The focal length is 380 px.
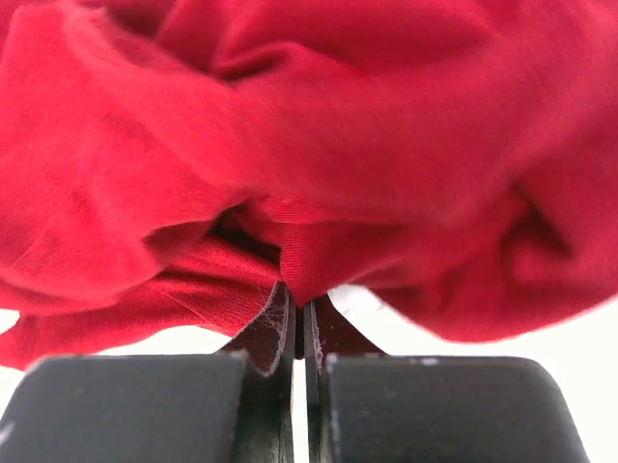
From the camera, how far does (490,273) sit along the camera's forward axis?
0.134 m

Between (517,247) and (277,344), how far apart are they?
0.095 metres

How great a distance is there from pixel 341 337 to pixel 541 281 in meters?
0.083

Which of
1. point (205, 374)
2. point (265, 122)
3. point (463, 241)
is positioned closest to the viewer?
point (205, 374)

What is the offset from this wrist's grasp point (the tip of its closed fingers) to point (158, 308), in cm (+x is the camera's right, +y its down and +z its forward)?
(-5.9, 1.0, 0.4)

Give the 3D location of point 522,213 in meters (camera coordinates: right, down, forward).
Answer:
(0.074, -0.006, 0.128)

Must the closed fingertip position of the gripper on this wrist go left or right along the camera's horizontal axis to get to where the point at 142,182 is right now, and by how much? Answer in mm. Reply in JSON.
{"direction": "left", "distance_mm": 50}

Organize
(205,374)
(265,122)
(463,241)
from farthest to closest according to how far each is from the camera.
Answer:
(463,241)
(265,122)
(205,374)

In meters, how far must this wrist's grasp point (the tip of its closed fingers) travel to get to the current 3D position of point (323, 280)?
0.029

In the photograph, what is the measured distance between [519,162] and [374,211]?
0.156 feet

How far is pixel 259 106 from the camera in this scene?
10.9 cm

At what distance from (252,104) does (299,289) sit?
0.188 feet

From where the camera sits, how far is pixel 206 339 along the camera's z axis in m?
0.176

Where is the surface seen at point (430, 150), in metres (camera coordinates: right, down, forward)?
(0.037, -0.024, 0.113)

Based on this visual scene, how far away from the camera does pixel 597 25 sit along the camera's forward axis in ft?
0.350

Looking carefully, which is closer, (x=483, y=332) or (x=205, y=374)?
(x=205, y=374)

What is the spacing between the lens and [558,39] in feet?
0.353

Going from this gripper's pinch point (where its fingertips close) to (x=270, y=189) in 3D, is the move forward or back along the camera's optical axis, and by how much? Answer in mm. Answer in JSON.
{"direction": "back", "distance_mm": 34}

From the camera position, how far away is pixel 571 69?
0.109 m

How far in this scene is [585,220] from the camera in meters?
0.117

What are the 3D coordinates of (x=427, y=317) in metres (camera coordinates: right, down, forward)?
(0.044, 0.031, 0.139)

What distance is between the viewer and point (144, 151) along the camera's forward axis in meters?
0.120

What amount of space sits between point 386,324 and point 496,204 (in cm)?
6.1

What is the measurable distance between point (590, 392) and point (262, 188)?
131mm

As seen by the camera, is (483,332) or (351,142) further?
(483,332)

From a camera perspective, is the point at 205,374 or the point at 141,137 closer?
the point at 205,374

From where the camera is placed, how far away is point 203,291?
14.5cm
